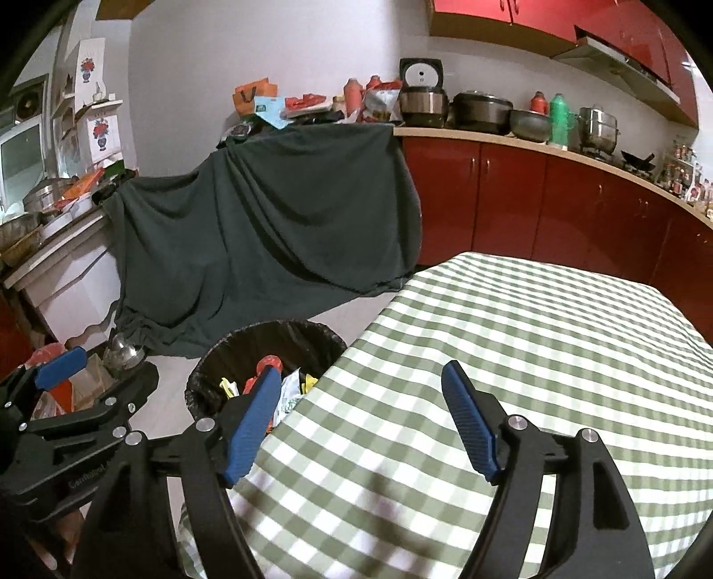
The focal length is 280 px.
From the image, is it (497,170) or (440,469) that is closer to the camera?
(440,469)

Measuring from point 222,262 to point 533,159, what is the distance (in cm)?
163.2

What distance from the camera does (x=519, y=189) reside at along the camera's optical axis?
1047mm

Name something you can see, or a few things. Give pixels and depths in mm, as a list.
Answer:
- bin [210, 369]: 344 mm

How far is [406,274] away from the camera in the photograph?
142.1cm

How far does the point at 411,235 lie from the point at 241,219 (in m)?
0.907

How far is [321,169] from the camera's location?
1180 millimetres

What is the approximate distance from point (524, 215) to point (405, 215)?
59.9 cm

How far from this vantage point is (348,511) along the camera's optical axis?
0.141 m

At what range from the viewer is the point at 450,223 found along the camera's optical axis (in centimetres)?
123.9

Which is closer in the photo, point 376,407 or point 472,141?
point 376,407

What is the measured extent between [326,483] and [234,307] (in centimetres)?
133.0

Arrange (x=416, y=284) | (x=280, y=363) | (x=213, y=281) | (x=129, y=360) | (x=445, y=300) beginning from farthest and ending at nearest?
(x=213, y=281)
(x=129, y=360)
(x=280, y=363)
(x=416, y=284)
(x=445, y=300)

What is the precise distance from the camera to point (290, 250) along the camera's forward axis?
4.526 ft

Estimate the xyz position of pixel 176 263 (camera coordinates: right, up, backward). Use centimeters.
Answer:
(-95.3, 18.8, -117.5)

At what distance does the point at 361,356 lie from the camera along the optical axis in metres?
0.257

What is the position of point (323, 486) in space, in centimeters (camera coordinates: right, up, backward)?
(-2.6, -13.1, -15.8)

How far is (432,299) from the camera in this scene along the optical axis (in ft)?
1.064
